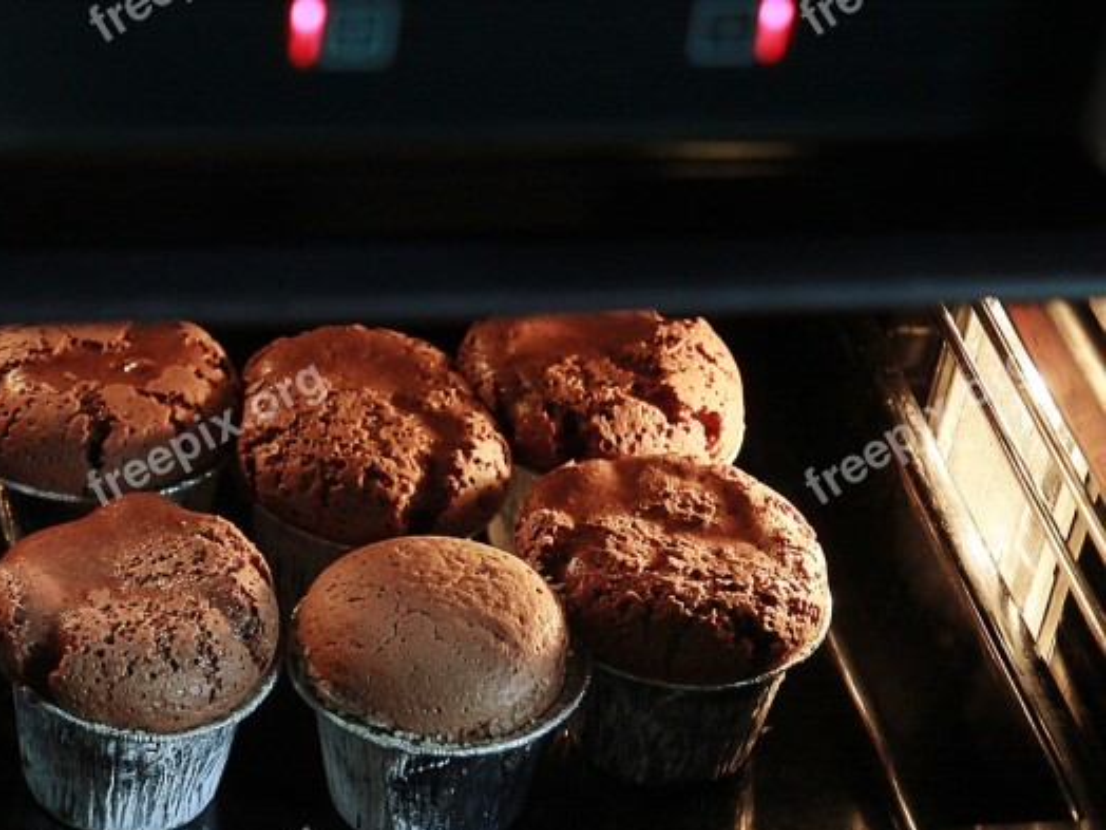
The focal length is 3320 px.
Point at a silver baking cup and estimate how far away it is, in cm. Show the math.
Location: (431, 774)
Endpoints: (328, 784), (537, 763)
Span in the image = √((537 - 328)² + (784 - 763)²) = 210 px
Real span ≈ 5.3 cm
Distance = focal length × real span / span in the image = 3320 × 5.3 / 210 = 83.8 cm
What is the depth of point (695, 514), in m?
0.872
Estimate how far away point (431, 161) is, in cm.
57.3
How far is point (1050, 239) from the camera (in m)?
0.580
